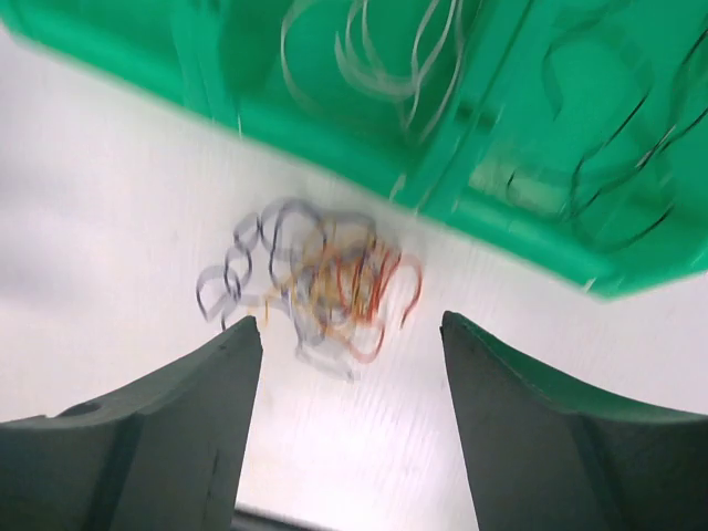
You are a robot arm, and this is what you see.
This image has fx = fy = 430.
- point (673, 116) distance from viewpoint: 231 millimeters.
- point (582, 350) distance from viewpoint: 288 millimeters.
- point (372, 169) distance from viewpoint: 225 millimeters.
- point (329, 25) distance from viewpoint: 239 millimeters.
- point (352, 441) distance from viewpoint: 333 millimeters.
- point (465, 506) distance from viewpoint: 341 millimeters.
